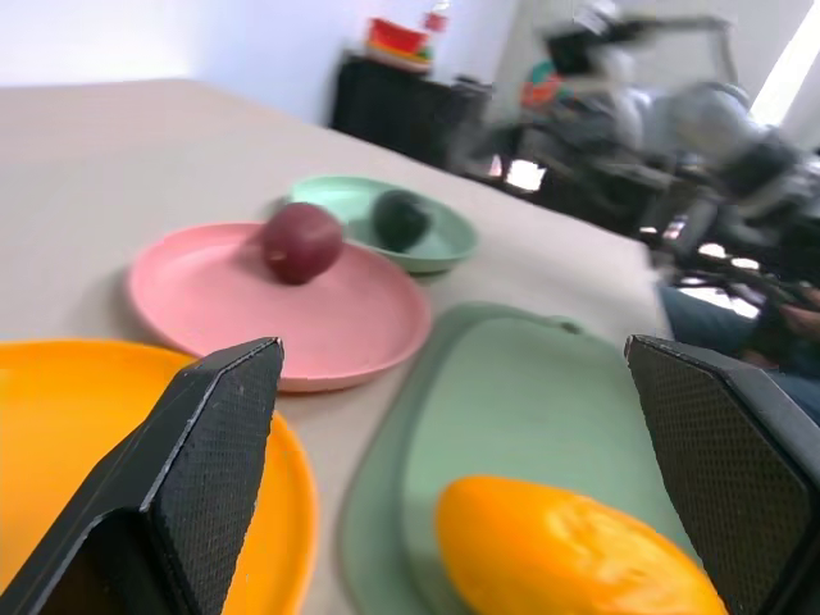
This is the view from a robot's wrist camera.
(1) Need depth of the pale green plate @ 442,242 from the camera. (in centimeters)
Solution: 51 cm.
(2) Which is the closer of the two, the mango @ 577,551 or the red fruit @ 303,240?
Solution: The mango.
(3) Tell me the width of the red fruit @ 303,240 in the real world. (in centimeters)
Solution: 6 cm.
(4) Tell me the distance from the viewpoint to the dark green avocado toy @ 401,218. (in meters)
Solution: 0.46 m.
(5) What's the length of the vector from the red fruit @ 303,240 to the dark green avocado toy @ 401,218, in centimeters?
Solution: 12 cm.
